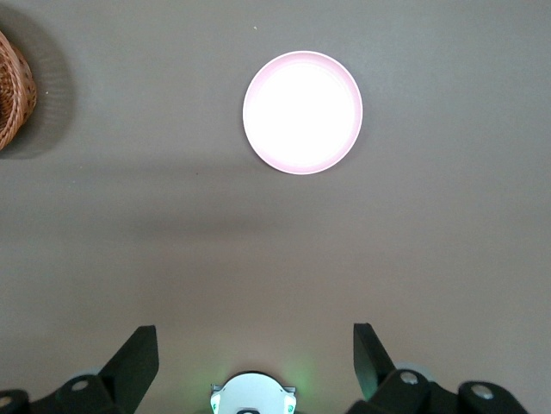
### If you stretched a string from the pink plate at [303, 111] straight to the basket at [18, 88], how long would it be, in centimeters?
~44.2cm

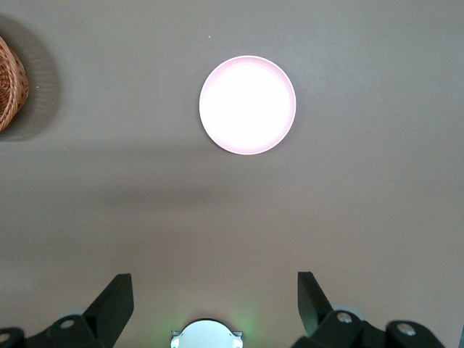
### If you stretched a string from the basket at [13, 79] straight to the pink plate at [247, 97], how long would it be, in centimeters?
~44.2cm

